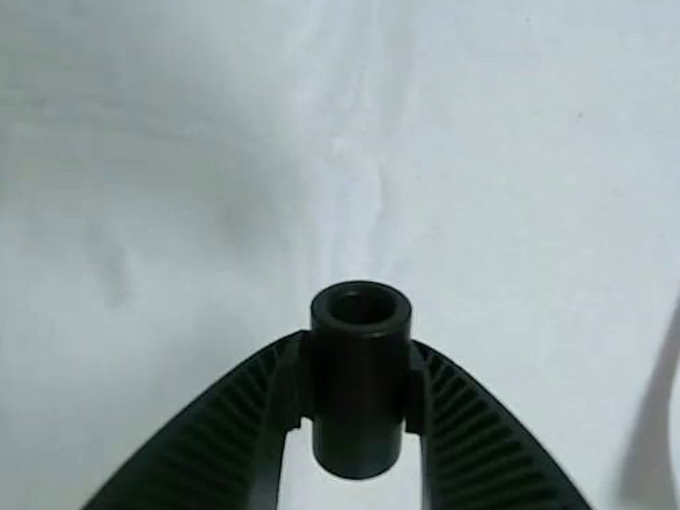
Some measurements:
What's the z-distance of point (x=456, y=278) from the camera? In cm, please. ~18 centimetres
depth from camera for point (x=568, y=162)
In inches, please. ~7 inches
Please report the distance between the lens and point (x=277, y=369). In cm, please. ~12 centimetres
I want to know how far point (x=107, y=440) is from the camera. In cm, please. ~19 centimetres
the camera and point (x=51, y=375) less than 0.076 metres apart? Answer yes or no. no
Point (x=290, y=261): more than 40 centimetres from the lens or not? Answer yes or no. no
